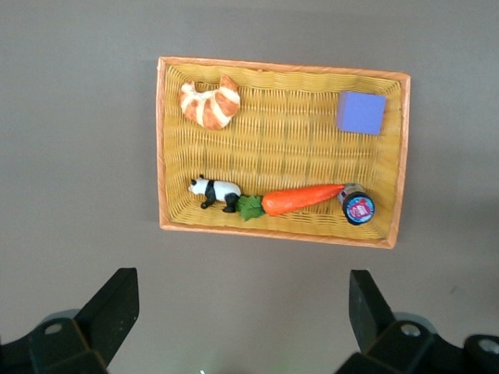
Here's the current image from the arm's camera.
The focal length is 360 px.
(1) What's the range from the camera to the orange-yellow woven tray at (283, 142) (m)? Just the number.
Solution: 0.632
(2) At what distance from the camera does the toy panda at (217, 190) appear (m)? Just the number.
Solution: 0.622
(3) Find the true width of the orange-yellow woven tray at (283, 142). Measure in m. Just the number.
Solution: 0.279
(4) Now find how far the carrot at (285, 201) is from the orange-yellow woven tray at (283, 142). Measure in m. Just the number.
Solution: 0.103
